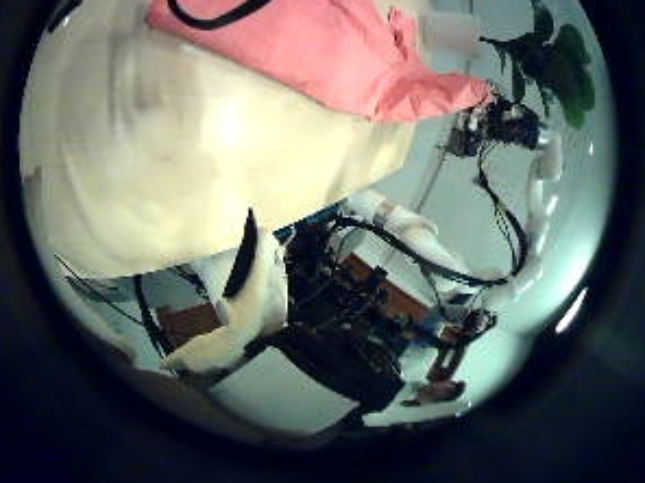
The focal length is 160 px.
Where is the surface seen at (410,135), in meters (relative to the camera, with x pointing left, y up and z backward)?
(-0.406, 0.415, -0.569)

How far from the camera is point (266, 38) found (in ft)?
0.219

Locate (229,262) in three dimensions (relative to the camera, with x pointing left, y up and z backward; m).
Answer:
(0.164, -0.051, -0.299)

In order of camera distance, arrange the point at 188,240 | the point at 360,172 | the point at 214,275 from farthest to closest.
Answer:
the point at 360,172, the point at 214,275, the point at 188,240

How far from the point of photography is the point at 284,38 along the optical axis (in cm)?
7.4

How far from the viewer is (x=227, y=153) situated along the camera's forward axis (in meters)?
0.165

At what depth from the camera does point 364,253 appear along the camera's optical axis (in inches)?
75.51

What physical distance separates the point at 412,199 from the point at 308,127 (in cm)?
125.4

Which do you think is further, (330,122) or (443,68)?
(443,68)

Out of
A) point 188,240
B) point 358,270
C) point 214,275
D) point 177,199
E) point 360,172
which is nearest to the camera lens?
point 177,199

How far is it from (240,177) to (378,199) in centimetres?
43.3

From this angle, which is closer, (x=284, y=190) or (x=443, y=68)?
(x=284, y=190)

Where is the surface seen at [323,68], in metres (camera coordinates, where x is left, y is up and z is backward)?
(-0.003, 0.213, -0.129)

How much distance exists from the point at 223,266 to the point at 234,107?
0.262 metres

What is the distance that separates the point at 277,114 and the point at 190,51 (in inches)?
5.27

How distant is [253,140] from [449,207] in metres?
1.378

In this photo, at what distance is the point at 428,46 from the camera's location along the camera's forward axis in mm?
221

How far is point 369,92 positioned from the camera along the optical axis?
0.214 m

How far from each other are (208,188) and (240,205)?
62 millimetres

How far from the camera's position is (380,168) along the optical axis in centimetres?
52.4

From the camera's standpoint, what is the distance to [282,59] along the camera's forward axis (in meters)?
0.095

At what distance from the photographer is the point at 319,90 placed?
157mm

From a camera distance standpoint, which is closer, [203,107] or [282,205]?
[203,107]
